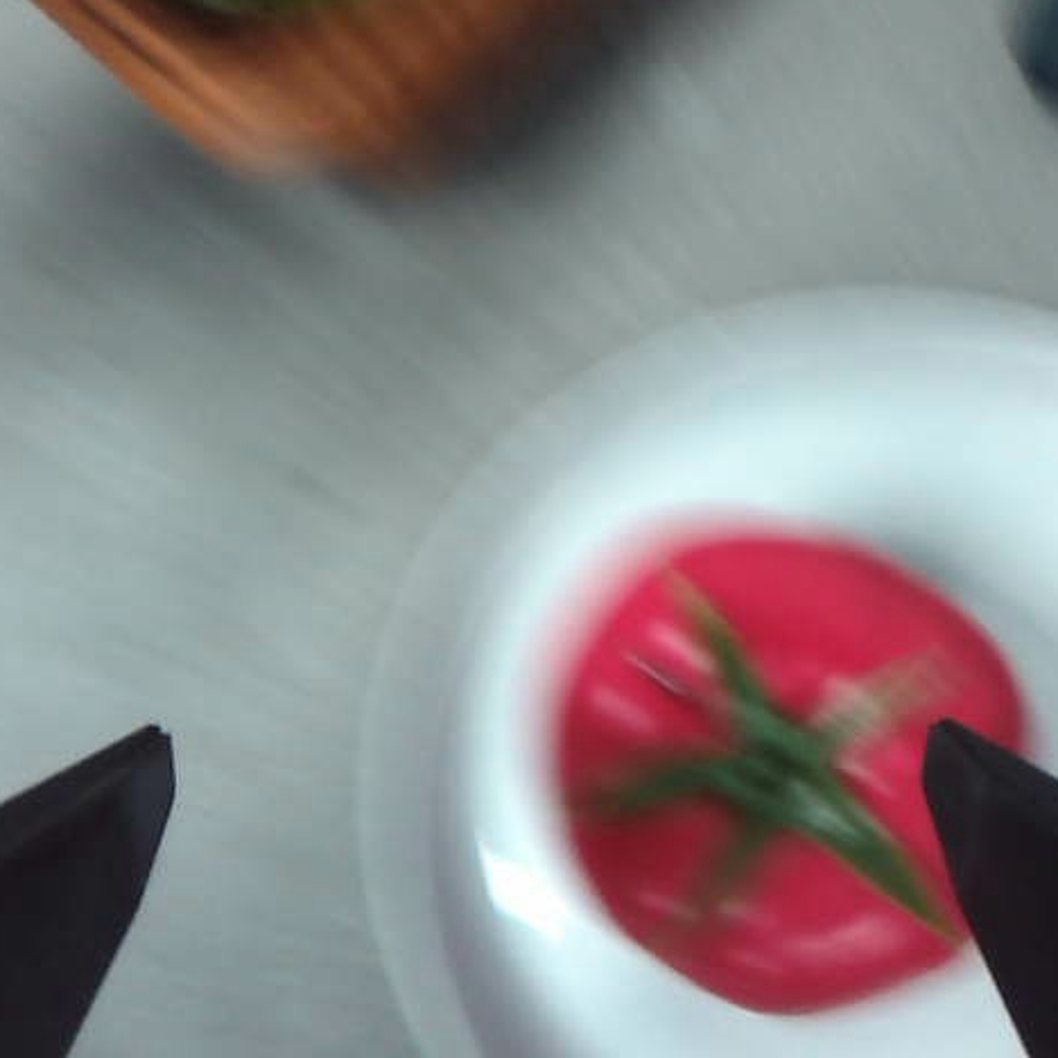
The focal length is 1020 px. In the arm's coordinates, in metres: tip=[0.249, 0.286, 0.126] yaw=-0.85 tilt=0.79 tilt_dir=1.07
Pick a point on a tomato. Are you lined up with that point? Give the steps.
Tomato: pixel (808, 934)
Going straight down, the gripper lands at: (696, 814)
Offset right in the picture: about 0.023 m
Offset up in the picture: about -0.021 m
Picture right, in the arm's axes = (cos(yaw), sin(yaw)) = (cos(-0.85), sin(-0.85)) = (0.660, -0.751)
Picture up, in the arm's axes = (-sin(yaw), cos(yaw)) = (0.751, 0.660)
Move = offset right * picture right + offset up * picture up = 0.023 * (0.660, -0.751) + (-0.021) * (0.751, 0.660) = (-0.001, -0.031) m
Goal = tip + move = (0.249, 0.286) + (-0.001, -0.031) = (0.248, 0.255) m
Distance to move = sqrt((-0.001)^2 + (-0.031)^2) = 0.031 m
Lined up (within 0.02 m)? 0.031 >= 0.02, so no
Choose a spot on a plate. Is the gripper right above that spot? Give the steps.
Plate: pixel (1038, 469)
Going straight down, the gripper lands at: (696, 814)
Offset right in the picture: about 0.072 m
Offset up in the picture: about 0.066 m
Picture right, in the arm's axes = (cos(yaw), sin(yaw)) = (cos(-0.85), sin(-0.85)) = (0.660, -0.751)
Picture up, in the arm's axes = (-sin(yaw), cos(yaw)) = (0.751, 0.660)
Move = offset right * picture right + offset up * picture up = 0.072 * (0.660, -0.751) + 0.066 * (0.751, 0.660) = (0.097, -0.011) m
Goal = tip + move = (0.249, 0.286) + (0.097, -0.011) = (0.346, 0.275) m
Distance to move = sqrt(0.097^2 + (-0.011)^2) = 0.098 m
Lined up (within 0.02 m)? 0.098 >= 0.02, so no
